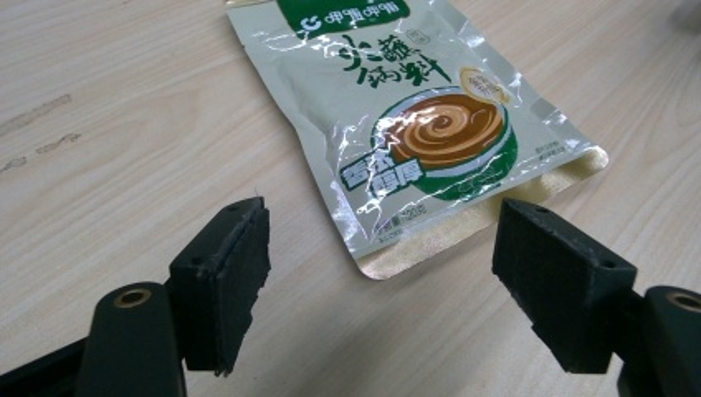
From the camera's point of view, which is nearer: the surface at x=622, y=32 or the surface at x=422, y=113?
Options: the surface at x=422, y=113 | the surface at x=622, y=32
the surface at x=422, y=113
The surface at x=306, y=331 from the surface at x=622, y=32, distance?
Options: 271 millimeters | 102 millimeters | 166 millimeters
271 millimeters
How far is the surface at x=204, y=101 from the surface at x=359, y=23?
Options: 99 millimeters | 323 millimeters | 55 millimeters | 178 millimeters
99 millimeters
